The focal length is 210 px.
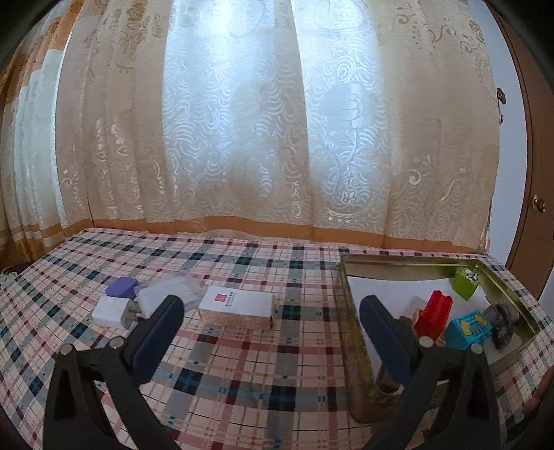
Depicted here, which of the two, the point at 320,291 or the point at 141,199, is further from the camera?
the point at 141,199

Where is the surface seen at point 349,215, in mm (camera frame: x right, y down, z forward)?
(146, -40, 374)

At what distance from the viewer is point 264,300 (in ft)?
0.720

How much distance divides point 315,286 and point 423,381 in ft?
0.797

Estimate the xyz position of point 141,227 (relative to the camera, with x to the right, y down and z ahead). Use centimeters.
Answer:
(-30.8, -2.3, 43.8)

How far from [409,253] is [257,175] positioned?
1.100 feet

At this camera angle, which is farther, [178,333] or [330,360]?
[178,333]

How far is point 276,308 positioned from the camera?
24.3cm

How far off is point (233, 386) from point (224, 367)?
0.023 metres

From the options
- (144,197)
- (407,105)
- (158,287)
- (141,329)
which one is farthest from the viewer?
(144,197)

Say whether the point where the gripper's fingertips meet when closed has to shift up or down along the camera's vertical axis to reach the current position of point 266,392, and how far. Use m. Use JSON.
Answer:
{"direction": "down", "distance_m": 0.095}

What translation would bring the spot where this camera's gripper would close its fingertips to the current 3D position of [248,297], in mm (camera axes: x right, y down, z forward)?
(-24, 31, 92)

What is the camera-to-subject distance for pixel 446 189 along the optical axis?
30.7 cm

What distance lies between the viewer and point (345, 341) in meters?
0.176

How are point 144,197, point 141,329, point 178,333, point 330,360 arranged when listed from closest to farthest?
point 141,329 → point 330,360 → point 178,333 → point 144,197

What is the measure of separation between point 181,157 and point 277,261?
261 millimetres

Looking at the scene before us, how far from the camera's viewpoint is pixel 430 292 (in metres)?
0.241

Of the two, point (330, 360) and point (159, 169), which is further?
point (159, 169)

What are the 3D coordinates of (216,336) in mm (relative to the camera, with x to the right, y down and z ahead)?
(-57, 104, 199)

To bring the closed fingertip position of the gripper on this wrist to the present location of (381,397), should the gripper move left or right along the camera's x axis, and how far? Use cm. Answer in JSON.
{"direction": "right", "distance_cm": 7.0}

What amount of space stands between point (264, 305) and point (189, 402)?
123 mm

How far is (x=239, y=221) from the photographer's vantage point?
424mm

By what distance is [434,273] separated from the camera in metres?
0.260

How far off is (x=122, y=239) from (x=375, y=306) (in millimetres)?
506

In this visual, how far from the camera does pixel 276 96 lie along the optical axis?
285mm

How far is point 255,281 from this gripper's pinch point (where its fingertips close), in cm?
16.8

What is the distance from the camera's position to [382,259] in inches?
10.31
